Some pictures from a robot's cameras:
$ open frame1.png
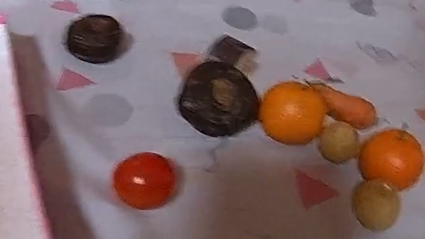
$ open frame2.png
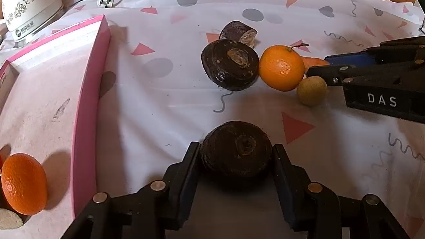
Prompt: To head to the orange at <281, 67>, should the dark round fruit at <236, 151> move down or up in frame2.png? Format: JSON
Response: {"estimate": "up"}

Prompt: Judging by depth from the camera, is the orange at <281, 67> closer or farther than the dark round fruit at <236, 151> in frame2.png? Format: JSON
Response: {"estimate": "farther"}

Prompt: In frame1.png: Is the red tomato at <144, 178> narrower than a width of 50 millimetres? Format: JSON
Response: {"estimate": true}

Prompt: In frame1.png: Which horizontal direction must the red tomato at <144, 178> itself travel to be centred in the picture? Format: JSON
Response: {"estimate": "right"}

